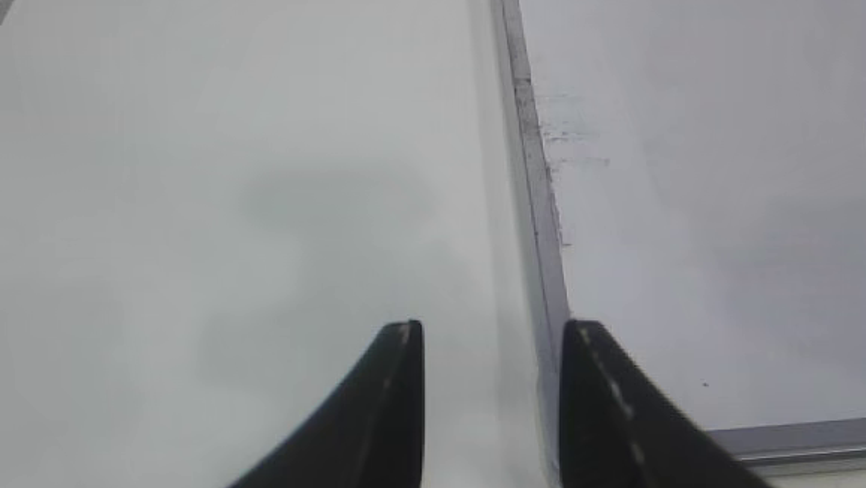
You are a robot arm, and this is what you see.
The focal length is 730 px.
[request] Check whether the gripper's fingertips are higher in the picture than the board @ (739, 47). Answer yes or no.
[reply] No
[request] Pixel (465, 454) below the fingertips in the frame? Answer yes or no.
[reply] Yes
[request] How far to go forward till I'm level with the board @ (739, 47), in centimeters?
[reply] 34.7 cm
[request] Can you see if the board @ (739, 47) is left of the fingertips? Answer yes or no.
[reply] No
